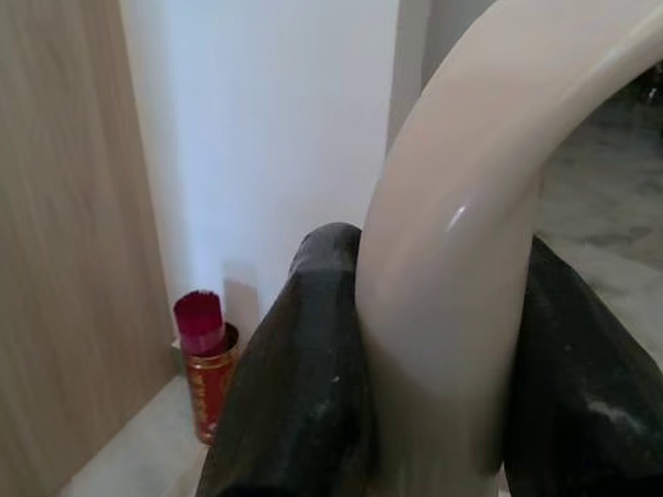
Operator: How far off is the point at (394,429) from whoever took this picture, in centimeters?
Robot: 6.6
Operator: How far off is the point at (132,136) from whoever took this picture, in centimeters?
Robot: 85.1
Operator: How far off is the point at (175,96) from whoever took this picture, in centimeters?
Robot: 79.5
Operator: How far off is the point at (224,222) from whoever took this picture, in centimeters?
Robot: 87.2
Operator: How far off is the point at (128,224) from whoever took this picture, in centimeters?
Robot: 88.9
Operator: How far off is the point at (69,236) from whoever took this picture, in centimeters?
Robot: 79.1
